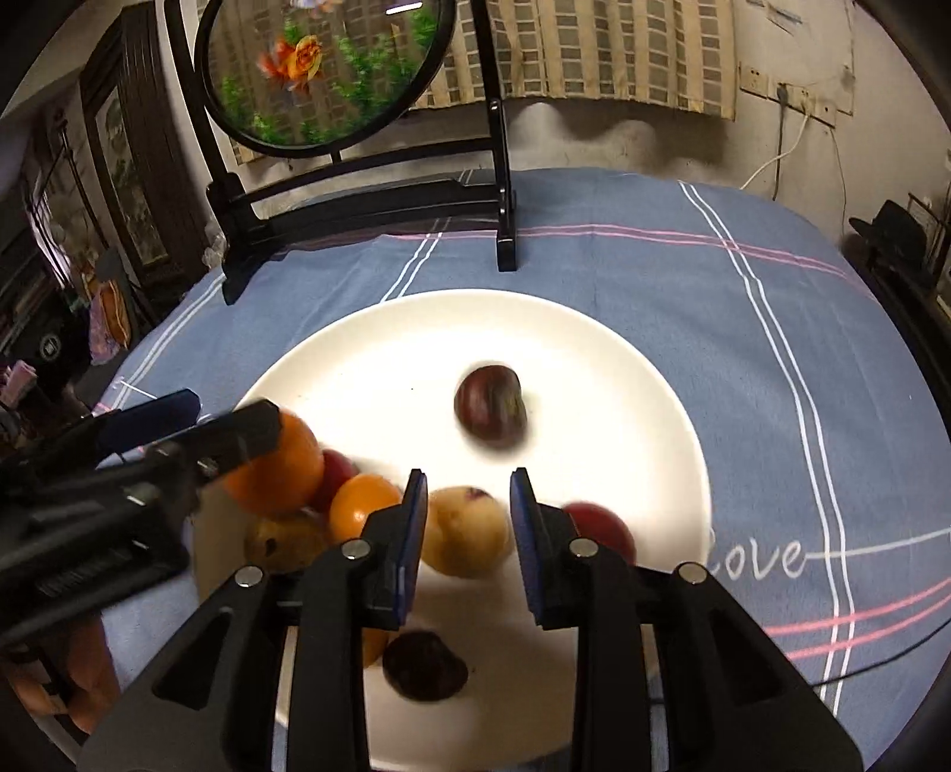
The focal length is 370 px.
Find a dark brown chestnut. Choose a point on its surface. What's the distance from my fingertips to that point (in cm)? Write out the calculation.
Where the fingertips would meet: pixel (474, 488), depth ~ 12.9 cm
Dark brown chestnut: pixel (491, 404), depth ~ 16.5 cm
Ahead = object depth - fingertip depth = 16.5 - 12.9 = 3.6 cm
Right of the fingertips ~ 0.8 cm
Down from the fingertips ~ -2.9 cm
Straight-line distance = sqrt(ahead**2 + right**2 + down**2) = sqrt(3.6**2 + 0.8**2 + (-2.9)**2) = 4.7 cm
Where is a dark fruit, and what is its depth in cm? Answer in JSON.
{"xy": [424, 664], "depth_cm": 10.2}
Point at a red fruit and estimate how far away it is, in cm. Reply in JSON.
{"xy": [601, 529], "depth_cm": 11.4}
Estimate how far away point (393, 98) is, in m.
0.257
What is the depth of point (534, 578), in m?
0.071
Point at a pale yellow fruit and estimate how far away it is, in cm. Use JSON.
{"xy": [467, 532], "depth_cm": 13.2}
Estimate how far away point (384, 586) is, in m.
0.067
